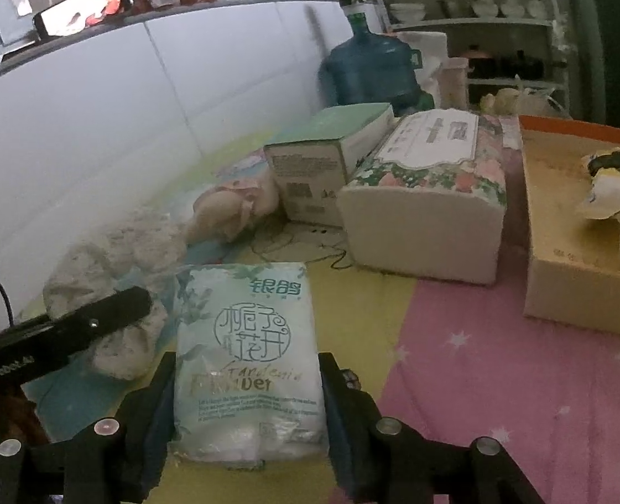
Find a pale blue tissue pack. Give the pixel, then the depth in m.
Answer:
[250, 364], 0.096 m

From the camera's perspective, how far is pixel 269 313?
0.353 ft

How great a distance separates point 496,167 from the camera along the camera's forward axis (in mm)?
156

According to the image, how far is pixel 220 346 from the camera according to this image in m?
0.098

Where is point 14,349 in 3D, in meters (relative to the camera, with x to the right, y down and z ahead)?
(-0.121, 0.040, 0.097)

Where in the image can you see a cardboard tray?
(590, 281)

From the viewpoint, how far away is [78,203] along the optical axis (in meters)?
0.353

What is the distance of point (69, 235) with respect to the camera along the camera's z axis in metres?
0.344

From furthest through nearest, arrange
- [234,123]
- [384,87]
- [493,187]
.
[384,87] > [234,123] > [493,187]

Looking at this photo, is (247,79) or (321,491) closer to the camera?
(321,491)

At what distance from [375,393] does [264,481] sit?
0.189 ft

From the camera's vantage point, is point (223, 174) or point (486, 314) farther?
point (223, 174)

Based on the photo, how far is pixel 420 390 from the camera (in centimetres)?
12.7

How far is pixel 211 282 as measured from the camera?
113 mm

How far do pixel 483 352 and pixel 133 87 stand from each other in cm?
51.3

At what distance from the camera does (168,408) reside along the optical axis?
0.083m

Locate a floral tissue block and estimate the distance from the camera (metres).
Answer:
(430, 193), 0.146 metres

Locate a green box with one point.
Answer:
(324, 160)

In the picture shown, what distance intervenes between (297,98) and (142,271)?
0.754m

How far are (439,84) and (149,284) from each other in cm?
133.2

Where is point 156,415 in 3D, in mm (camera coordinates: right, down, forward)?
(-38, 42, 73)
